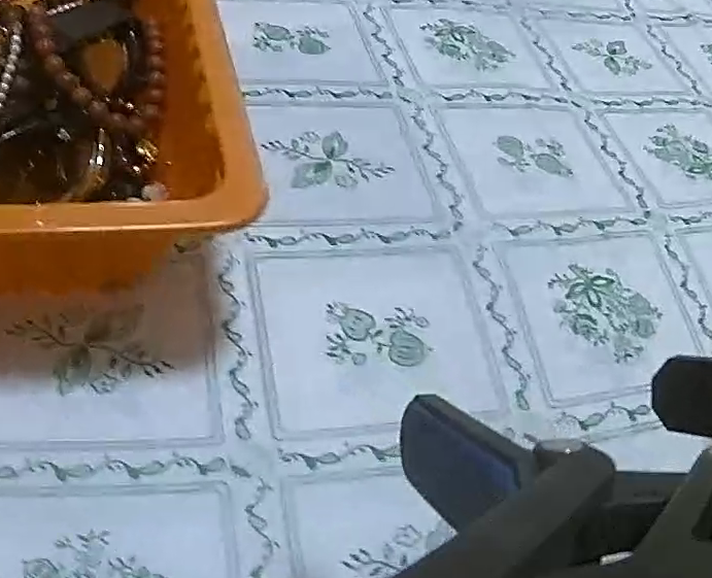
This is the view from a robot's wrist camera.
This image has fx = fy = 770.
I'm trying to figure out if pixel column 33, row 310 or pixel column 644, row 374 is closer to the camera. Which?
pixel column 33, row 310
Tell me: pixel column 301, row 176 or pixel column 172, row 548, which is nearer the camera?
pixel column 172, row 548
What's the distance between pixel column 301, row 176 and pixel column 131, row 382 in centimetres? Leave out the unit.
11.3
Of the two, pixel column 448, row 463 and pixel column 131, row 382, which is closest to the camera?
pixel column 448, row 463
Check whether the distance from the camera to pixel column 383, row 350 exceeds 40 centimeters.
No
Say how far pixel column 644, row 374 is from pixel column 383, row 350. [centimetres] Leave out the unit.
10.5
